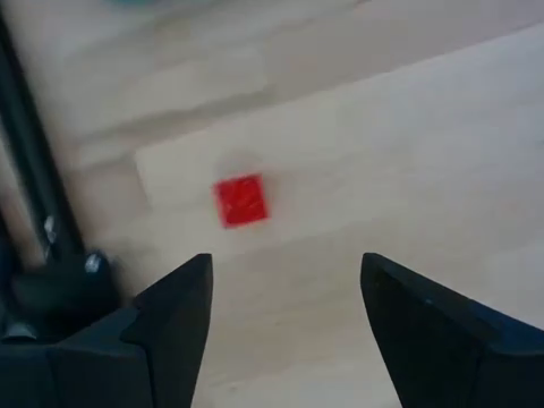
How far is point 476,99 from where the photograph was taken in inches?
9.96

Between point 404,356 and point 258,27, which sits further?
point 258,27

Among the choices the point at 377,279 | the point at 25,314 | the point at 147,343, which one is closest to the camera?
the point at 147,343

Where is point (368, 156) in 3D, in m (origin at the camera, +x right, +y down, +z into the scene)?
(0.066, -0.032, 0.259)

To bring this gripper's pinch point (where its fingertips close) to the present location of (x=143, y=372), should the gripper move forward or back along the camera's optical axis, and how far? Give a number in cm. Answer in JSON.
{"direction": "back", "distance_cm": 5.1}

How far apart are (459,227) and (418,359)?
21.9 centimetres

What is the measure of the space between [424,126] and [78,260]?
0.253 m

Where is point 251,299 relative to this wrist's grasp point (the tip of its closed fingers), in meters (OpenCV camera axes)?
(-0.019, 0.052, 0.165)

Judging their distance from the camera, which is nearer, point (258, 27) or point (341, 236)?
point (258, 27)

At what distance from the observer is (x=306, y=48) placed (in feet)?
0.813

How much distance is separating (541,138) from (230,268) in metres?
0.231

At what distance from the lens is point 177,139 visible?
0.257 m

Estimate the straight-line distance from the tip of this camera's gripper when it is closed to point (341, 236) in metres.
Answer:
0.164

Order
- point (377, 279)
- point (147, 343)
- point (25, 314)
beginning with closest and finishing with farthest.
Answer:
point (147, 343) → point (377, 279) → point (25, 314)

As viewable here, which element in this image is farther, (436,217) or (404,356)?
(436,217)

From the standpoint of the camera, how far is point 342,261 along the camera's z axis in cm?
27.0

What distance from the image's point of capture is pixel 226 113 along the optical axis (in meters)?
0.254

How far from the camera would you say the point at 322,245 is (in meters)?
0.268

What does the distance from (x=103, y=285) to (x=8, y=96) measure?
5.66 inches

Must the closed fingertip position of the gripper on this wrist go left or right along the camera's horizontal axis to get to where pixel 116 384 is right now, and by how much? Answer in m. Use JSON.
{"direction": "left", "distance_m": 0.024}

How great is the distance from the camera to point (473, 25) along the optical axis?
246 mm

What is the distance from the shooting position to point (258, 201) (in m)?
0.243

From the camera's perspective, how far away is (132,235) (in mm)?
267

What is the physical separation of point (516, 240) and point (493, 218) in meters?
0.024

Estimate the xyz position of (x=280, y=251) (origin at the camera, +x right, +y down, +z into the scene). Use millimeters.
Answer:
(6, 34, 269)

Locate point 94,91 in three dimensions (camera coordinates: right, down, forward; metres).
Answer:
(-0.126, -0.080, 0.252)

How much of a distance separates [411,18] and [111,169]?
229mm
